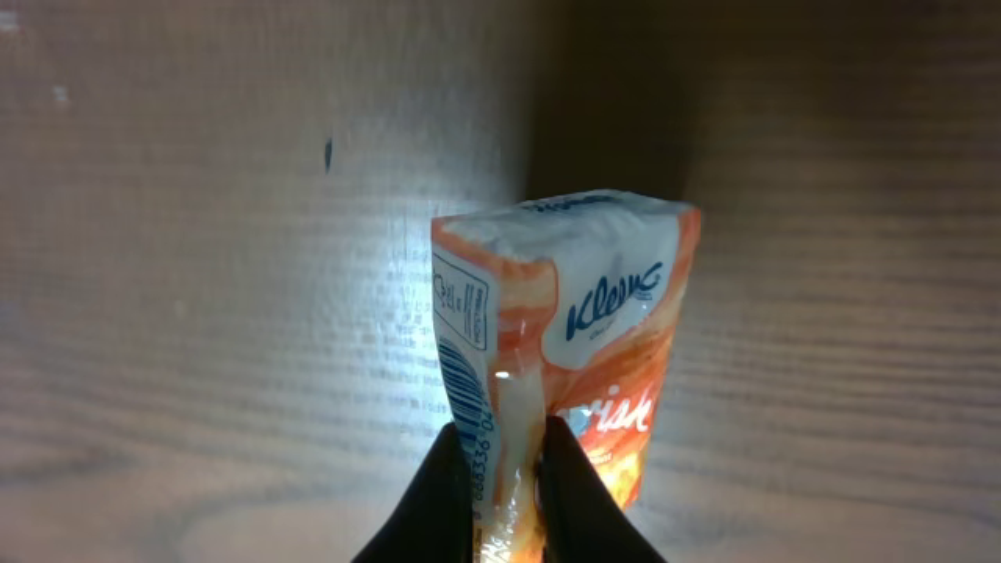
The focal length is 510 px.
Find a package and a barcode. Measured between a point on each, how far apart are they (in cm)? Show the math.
Package: at (560, 268), depth ~ 7.5 cm
Barcode: at (460, 380), depth ~ 7.9 cm
Difference across the image ~ 2.3 cm
Depth difference = 7.9 - 7.5 = 0.4 cm
Distance = sqrt(difference across the image**2 + depth difference**2) = sqrt(2.3**2 + 0.4**2) = 2.3 cm
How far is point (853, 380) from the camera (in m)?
0.122
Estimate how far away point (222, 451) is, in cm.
15.6
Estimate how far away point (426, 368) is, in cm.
13.6
